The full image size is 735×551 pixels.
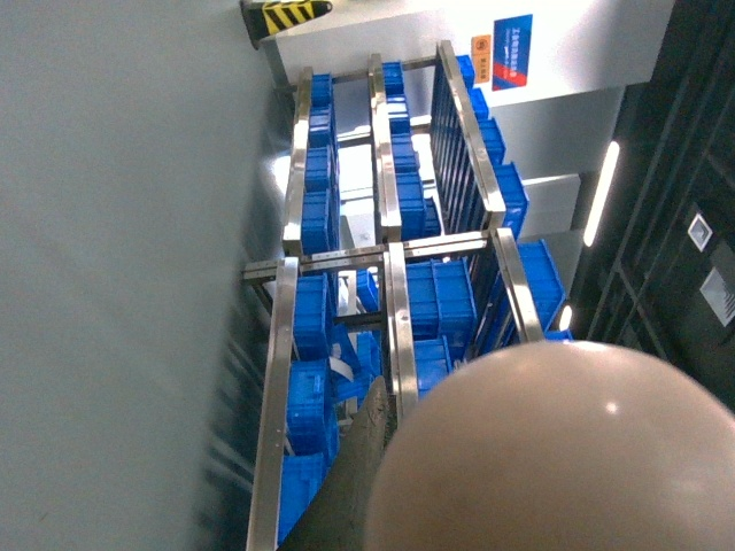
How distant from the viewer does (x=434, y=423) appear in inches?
3.18

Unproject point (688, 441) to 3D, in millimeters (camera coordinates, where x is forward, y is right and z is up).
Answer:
(67, 45, -23)

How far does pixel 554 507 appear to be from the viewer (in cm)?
6.5

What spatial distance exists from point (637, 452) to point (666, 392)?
1.3 centimetres

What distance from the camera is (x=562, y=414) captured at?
73 mm

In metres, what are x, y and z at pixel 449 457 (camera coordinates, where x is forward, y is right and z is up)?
(0.074, 0.011, -0.027)

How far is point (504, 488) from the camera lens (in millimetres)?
68

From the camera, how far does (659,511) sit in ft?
0.205

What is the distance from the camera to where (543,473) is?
0.067 meters

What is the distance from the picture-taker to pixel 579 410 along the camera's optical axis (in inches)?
2.86

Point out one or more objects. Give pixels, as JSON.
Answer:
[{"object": "steel rack", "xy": [391, 288]}]

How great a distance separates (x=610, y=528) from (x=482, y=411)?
0.94 inches

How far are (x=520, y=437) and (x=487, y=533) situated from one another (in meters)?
0.015

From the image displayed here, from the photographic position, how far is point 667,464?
0.065 m

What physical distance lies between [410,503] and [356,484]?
0.053ft
